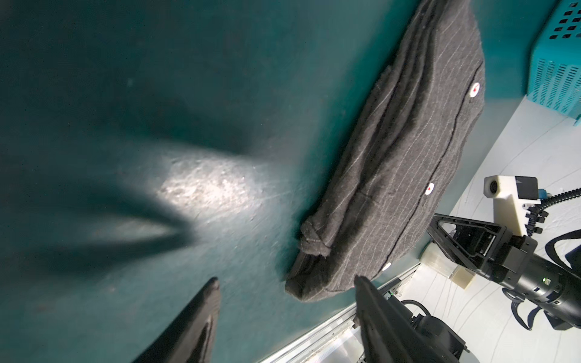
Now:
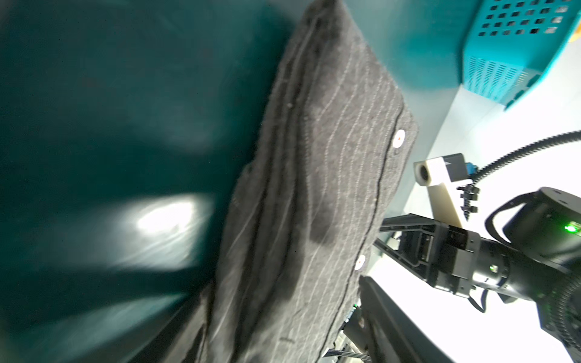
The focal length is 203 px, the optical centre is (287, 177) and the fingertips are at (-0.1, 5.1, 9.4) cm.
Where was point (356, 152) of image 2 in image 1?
[448, 78]
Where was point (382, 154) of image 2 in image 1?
[462, 95]
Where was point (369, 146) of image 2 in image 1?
[456, 80]
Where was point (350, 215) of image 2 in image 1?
[437, 126]
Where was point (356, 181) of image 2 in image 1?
[444, 102]
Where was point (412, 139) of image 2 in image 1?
[483, 100]
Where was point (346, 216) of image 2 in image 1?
[435, 124]
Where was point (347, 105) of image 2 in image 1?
[454, 35]
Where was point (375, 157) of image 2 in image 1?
[457, 93]
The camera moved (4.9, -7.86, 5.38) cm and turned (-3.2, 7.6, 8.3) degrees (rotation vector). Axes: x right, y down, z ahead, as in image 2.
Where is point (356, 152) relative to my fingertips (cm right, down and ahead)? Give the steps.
In image 1: (448, 78)
Lens distortion: small
Without the rotation = (448, 78) rotated by (3.2, -7.6, -8.3) degrees = (397, 53)
Disparity in y = 53 − 152 = -99 px
Pixels from centre = 53 − 177 = -124 px
Depth = (focal length × move down − pixels from centre × move ahead) ÷ disparity = (203 × (-7.86) − (-124) × 5.38) ÷ (-99) = (-1595.58 − (-667.12)) ÷ (-99) = -928.46 ÷ (-99) = 9.4 cm
Right of the camera = (x − centre x) × depth ÷ focal length = (356 − 287) × 9.4 ÷ 203 = 3.2 cm
Down from the camera = (y − centre y) × depth ÷ focal length = (152 − 177) × 9.4 ÷ 203 = -1.2 cm
Offset = (right, down, depth) − fingertips = (3.2, -1.2, 9.4) − (-0.1, 5.1, 9.4) = (3.3, -6.3, 0.0) cm
Would the fingertips close on that exact spot? no
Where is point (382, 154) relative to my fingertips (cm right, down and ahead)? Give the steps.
In image 1: (462, 95)
Lens distortion: small
Without the rotation = (462, 95) rotated by (3.2, -7.6, -8.3) degrees = (411, 69)
Disparity in y = 69 − 154 = -85 px
Pixels from centre = 69 − 177 = -108 px
Depth = (focal length × move down − pixels from centre × move ahead) ÷ disparity = (203 × (-7.86) − (-108) × 5.38) ÷ (-85) = (-1595.58 − (-581.04)) ÷ (-85) = -1014.54 ÷ (-85) = 11.9 cm
Right of the camera ≈ 5.6 cm
Down from the camera ≈ -1.2 cm
Offset = (right, down, depth) − fingertips = (5.6, -1.2, 11.9) − (-0.1, 5.1, 9.4) = (5.7, -6.3, 2.5) cm
Would the fingertips close on that exact spot? no
